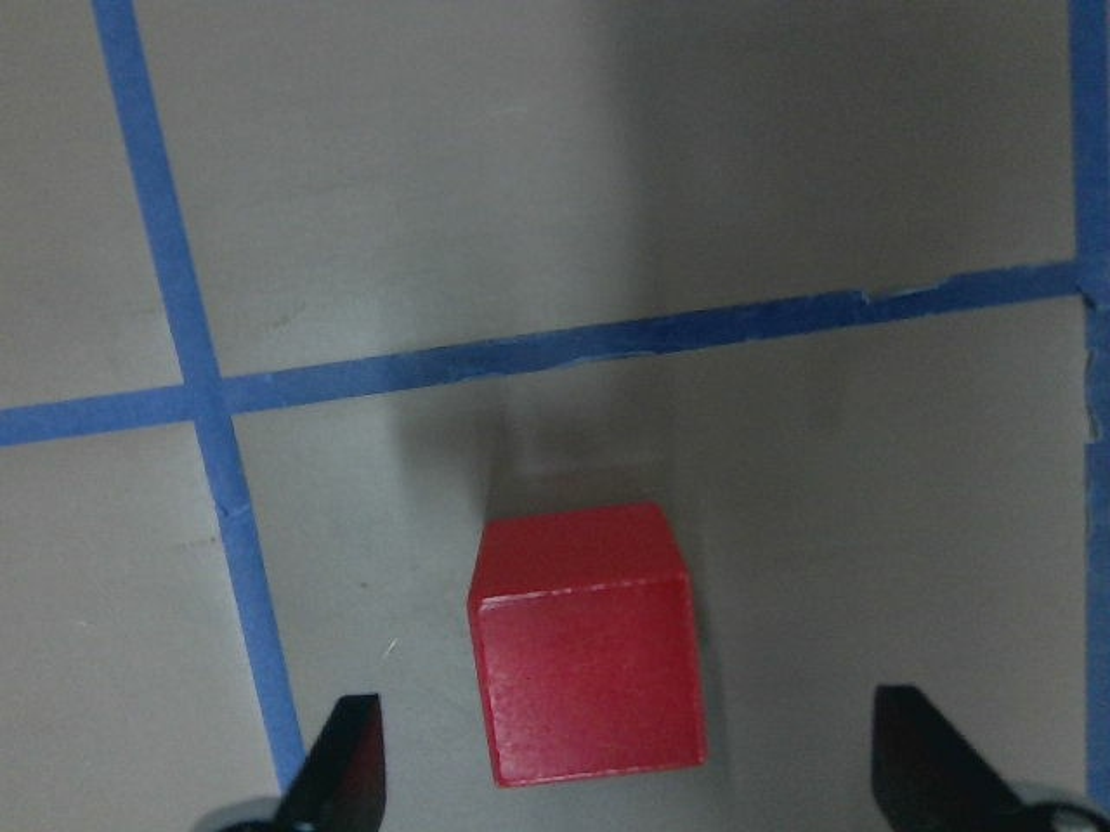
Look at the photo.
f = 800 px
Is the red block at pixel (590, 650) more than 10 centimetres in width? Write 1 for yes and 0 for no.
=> 0
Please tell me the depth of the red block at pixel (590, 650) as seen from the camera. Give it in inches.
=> 7.0 inches
